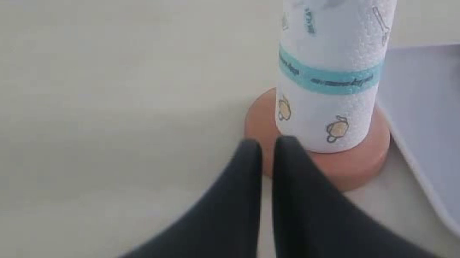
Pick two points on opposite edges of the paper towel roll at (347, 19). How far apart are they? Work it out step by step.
True size ~ 7.2 cm
Edges: (282, 15), (392, 22)
Size in pixels = sqrt((392 - 282)**2 + (22 - 15)**2) = 110 px
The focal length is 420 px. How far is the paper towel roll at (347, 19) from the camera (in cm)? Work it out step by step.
Depth = focal length * true size / size in pixels = 420 * 7.2 / 110 = 27.5 cm
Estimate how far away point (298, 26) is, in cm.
27.4
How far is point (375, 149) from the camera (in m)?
0.358
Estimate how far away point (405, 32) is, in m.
0.565
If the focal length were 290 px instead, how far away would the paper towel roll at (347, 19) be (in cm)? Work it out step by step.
Depth = focal length * true size / size in pixels = 290 * 7.2 / 110 = 19.0 cm
